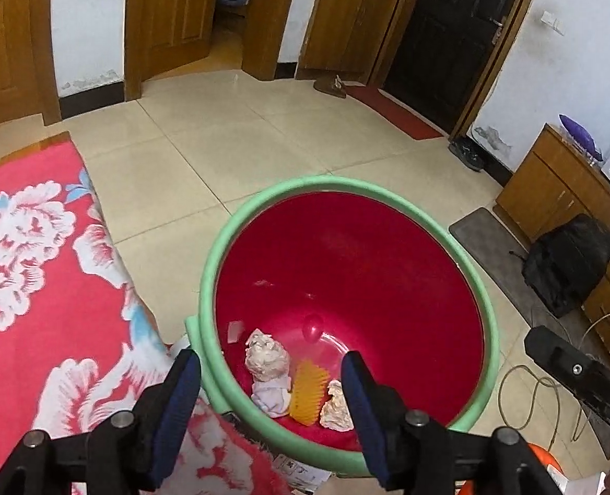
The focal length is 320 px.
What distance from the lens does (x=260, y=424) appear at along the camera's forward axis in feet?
0.54

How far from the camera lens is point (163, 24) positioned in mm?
1469

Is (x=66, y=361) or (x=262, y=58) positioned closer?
(x=66, y=361)

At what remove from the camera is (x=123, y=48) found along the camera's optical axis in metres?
1.16

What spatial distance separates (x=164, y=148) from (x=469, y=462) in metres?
1.34

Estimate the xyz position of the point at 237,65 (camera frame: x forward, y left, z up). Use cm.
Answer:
(204.2, 45.8, 134.5)

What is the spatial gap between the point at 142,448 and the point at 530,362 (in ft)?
4.34

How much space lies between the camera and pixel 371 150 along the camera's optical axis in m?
1.57

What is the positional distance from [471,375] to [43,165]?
0.41m

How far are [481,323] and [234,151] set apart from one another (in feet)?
3.94

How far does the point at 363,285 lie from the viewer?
0.39 m

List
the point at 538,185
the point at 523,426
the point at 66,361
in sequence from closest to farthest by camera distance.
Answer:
the point at 66,361 → the point at 523,426 → the point at 538,185

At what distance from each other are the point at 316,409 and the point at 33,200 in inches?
15.40

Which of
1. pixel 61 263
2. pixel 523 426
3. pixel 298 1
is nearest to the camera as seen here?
pixel 61 263

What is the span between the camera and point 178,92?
5.063ft

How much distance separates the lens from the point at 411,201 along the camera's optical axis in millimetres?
1350

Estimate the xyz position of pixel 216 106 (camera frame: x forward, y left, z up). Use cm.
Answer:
(150.6, 43.7, 74.2)

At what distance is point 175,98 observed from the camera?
4.880 feet

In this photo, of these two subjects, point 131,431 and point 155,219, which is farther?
point 155,219

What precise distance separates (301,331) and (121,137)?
1.21 m

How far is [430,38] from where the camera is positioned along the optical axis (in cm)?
195.2

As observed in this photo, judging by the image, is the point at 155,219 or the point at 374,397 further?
the point at 155,219

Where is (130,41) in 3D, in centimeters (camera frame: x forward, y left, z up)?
(115.7, 80.9, 103.8)
